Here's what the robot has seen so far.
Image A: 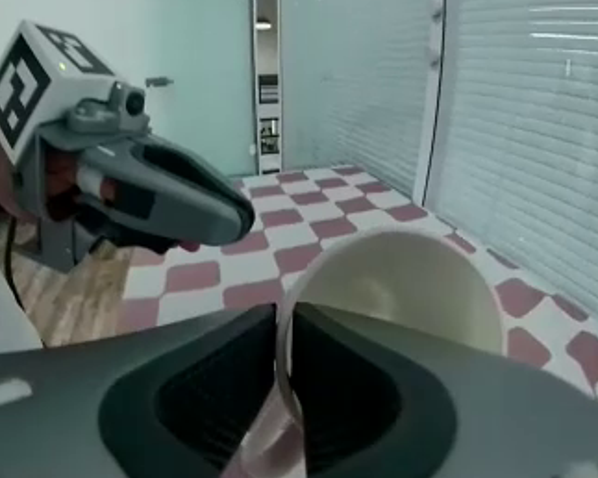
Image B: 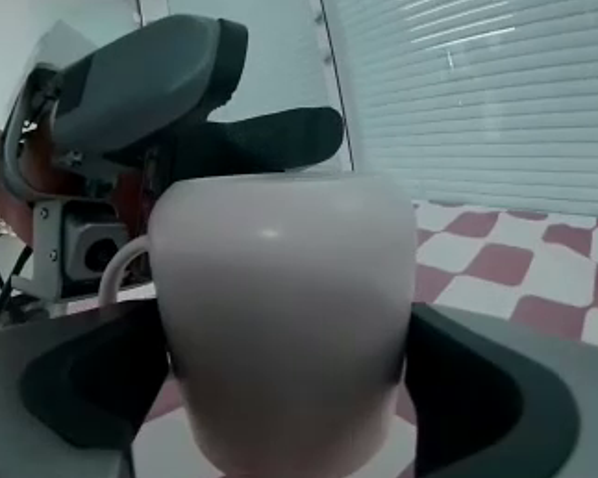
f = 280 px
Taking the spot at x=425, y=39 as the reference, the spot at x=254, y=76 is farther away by 424 mm.
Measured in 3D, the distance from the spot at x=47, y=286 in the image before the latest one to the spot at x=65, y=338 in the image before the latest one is 527 mm.
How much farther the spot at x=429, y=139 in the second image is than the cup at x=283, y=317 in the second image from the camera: 401 mm.
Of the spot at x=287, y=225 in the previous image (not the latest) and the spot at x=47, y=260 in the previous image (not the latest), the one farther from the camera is the spot at x=287, y=225 in the previous image (not the latest).
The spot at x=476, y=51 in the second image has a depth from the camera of 329 mm.
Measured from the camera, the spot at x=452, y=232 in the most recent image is 395 mm away.
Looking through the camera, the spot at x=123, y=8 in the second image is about 1737 mm away.
